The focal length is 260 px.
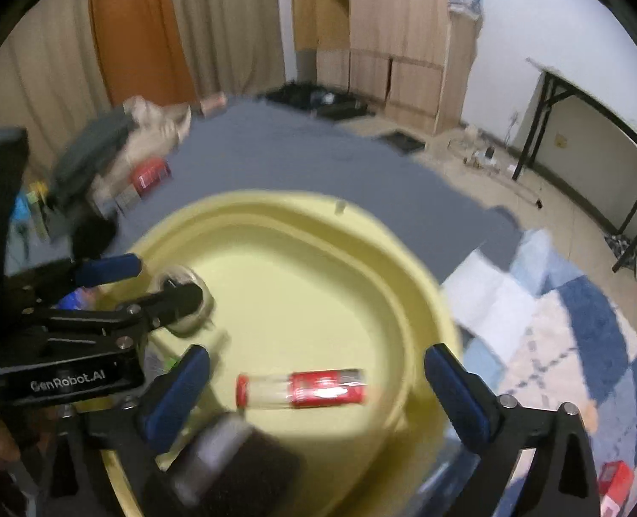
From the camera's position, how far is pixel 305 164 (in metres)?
0.276

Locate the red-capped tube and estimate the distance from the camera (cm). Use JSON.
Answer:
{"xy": [305, 391], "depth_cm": 13.4}

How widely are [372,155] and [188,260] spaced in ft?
0.742

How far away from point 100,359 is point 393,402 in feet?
0.432

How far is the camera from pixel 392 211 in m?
0.222

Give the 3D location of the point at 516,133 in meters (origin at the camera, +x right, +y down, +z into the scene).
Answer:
(1.332, -0.866, 1.233)

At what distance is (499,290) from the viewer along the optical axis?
0.532 feet

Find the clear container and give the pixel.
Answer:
[186, 316]

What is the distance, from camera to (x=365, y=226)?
0.567 feet

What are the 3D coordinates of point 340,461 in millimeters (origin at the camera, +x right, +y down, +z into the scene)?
(12, 106, 106)

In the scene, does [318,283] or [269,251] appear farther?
[269,251]

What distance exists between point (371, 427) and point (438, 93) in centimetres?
166.3

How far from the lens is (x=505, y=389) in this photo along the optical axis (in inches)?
4.69

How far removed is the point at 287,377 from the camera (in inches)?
5.60

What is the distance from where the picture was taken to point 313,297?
0.577 feet

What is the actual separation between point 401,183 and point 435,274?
0.112 m

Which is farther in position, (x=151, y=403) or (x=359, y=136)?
(x=359, y=136)

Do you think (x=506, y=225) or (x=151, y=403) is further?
(x=506, y=225)

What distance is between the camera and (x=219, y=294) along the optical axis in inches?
7.42
